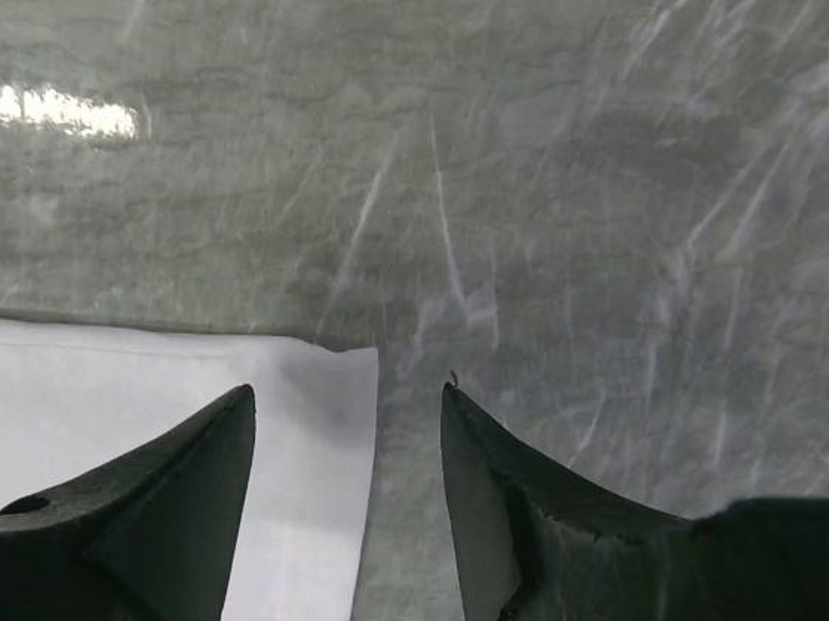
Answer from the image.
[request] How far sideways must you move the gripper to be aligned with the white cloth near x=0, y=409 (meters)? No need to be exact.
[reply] Left 0.10 m.
